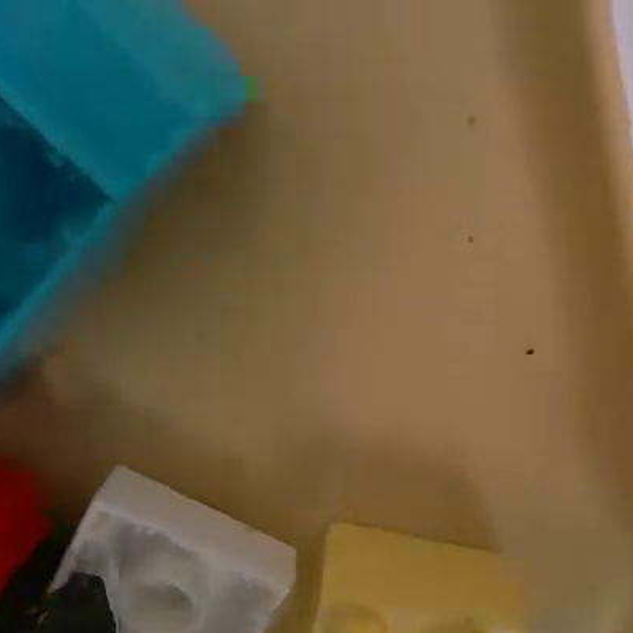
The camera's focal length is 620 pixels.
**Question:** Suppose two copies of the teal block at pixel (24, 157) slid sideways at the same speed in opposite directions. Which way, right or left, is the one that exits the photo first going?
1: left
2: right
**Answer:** 1: left

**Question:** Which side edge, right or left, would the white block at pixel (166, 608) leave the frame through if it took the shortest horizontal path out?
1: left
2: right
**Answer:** 1: left

